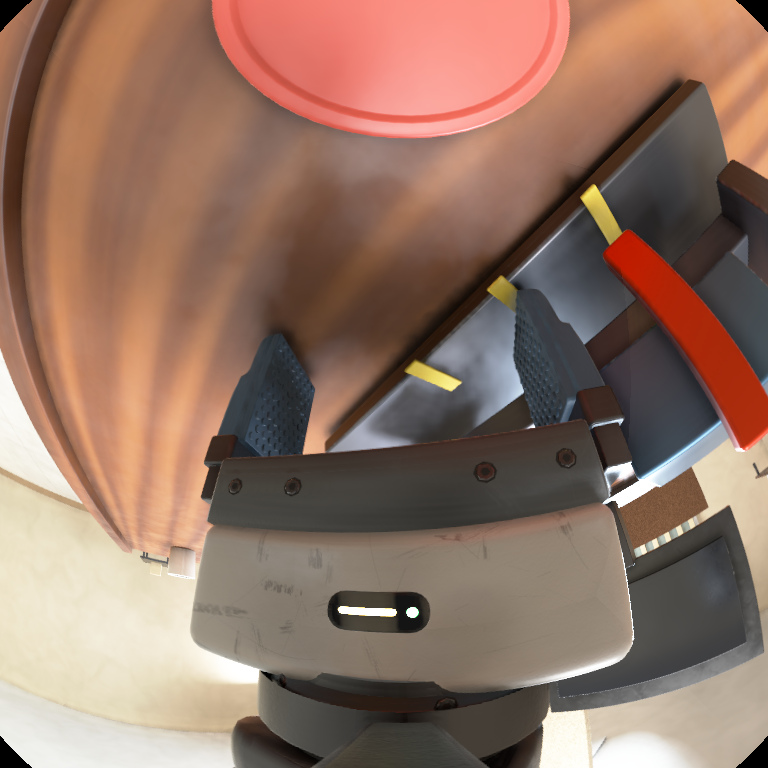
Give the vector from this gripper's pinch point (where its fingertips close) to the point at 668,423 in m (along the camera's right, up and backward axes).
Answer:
(0.075, -0.028, 0.066)

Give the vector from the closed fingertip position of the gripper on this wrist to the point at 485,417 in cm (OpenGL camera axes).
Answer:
(5.3, -3.6, -5.0)

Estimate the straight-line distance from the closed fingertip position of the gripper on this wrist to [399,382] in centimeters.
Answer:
2.3

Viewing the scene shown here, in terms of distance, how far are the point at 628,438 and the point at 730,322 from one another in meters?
0.051

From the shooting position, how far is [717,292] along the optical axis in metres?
0.055

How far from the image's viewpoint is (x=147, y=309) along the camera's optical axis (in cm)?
10.8

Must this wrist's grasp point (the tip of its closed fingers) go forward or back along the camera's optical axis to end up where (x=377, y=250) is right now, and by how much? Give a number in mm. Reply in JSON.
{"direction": "back", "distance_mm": 22}

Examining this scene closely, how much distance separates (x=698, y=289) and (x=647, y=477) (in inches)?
2.46

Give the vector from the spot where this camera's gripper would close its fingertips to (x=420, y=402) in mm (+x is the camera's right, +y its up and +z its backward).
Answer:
(11, -26, -29)

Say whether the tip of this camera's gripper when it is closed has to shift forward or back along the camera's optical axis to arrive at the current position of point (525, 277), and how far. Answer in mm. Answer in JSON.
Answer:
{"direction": "back", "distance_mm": 24}

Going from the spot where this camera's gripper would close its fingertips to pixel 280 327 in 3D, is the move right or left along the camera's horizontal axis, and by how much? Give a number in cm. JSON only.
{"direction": "left", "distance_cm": 5.3}

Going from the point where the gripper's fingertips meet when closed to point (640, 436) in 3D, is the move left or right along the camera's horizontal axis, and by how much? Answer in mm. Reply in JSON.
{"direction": "right", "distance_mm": 69}

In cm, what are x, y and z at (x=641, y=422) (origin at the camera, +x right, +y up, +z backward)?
(7.8, -1.2, -7.2)

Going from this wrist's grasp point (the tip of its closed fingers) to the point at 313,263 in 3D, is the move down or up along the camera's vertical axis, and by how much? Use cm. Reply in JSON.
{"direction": "up", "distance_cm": 2.8}

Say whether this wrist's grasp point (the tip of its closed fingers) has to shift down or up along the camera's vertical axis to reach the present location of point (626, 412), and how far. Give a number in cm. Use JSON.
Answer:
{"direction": "down", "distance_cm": 2.5}

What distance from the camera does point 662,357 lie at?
2.77 inches

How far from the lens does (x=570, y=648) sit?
32 millimetres

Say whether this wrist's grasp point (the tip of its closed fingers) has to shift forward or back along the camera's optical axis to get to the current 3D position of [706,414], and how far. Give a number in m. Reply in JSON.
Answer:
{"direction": "back", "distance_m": 0.076}

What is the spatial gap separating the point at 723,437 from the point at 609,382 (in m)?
0.066

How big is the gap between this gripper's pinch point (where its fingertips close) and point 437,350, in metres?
0.015
